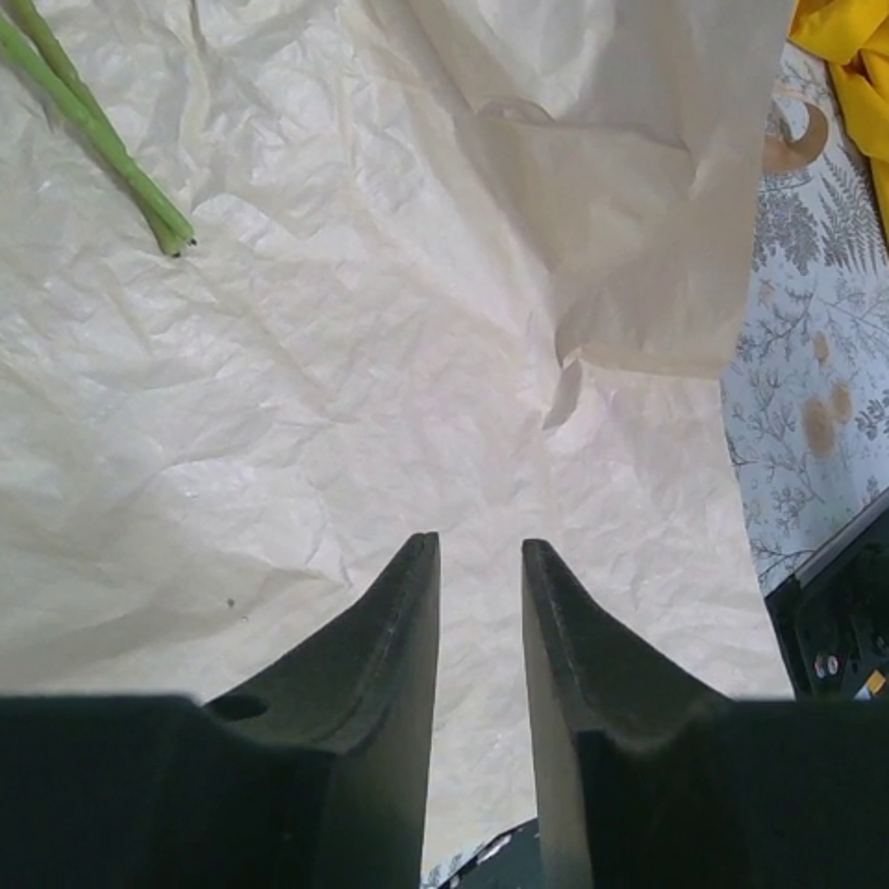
- Operator question: is the paper at (86,452) on the right of the gripper?
= No.
- Along the tool's pointing axis, how far past the tip is the paper at (86,452)? Give it in cm. Just the number.
= 5.3
